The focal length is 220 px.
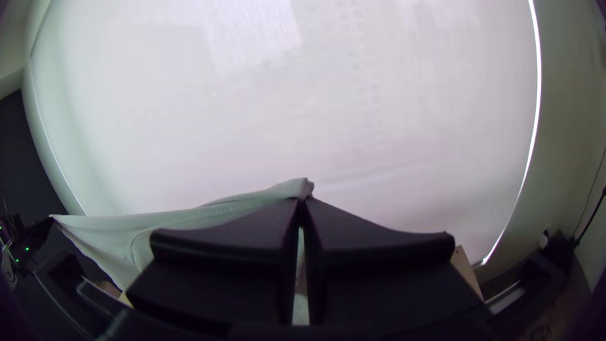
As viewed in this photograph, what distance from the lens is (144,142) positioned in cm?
41.7

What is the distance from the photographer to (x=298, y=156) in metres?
0.404

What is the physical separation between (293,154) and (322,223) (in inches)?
13.48

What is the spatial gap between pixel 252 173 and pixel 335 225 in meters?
0.386

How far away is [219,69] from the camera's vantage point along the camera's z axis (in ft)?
1.123

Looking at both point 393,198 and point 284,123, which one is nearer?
point 284,123

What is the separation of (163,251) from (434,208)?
54.6 cm

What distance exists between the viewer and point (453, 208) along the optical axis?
43.3cm

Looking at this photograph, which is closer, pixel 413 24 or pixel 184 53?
pixel 413 24

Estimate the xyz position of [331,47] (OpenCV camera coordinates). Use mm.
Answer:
(46, -154, 320)

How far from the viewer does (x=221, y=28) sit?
31.2 cm

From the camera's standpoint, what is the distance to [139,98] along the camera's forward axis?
0.371 metres

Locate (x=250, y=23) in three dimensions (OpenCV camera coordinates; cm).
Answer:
(-8.4, -19.8, 30.8)

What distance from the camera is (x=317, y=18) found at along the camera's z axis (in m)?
0.300

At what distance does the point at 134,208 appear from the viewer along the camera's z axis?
52.9cm

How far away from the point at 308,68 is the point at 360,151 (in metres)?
0.176

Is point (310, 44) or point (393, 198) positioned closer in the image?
point (310, 44)
